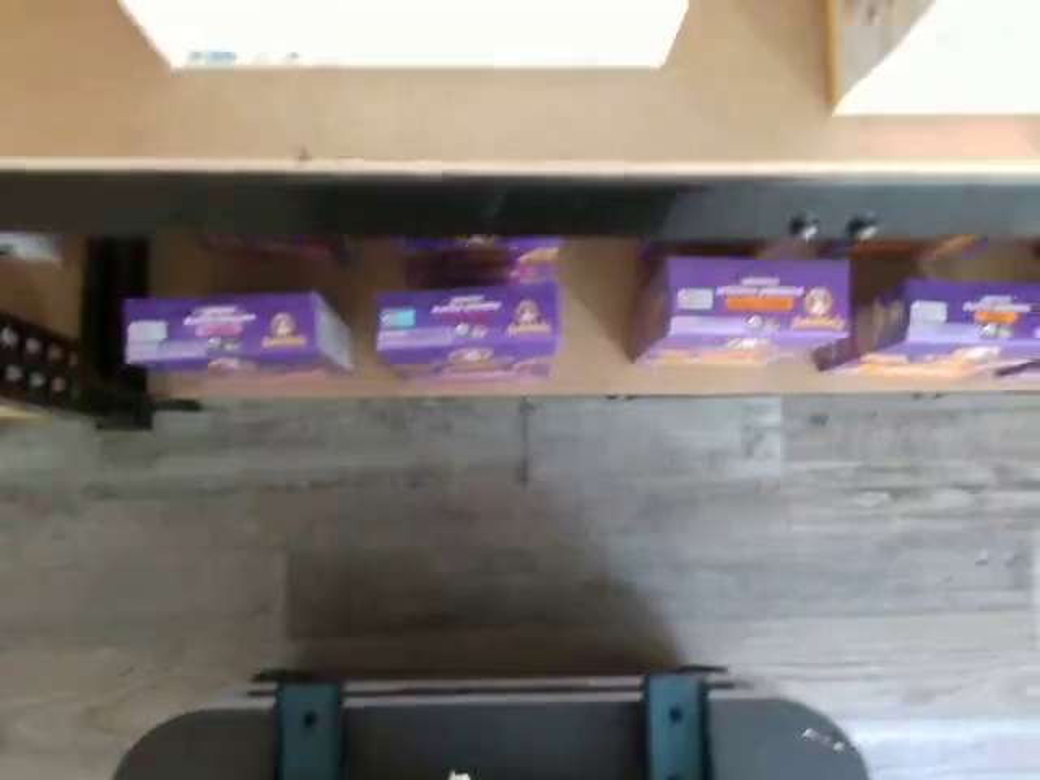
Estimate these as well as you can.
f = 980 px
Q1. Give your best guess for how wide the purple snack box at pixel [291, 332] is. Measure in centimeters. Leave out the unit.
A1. 5.9

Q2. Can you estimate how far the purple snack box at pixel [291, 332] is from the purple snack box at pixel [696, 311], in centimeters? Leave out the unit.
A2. 30.3

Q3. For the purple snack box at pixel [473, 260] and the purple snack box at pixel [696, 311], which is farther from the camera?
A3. purple snack box at pixel [473, 260]

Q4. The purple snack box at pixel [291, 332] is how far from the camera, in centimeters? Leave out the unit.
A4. 72.8

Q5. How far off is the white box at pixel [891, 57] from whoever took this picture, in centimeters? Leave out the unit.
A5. 25.0

